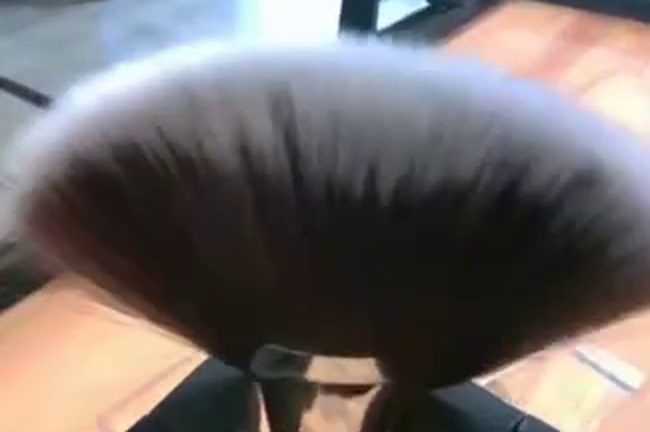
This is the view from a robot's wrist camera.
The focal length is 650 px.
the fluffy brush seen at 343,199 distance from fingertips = 0.042 m
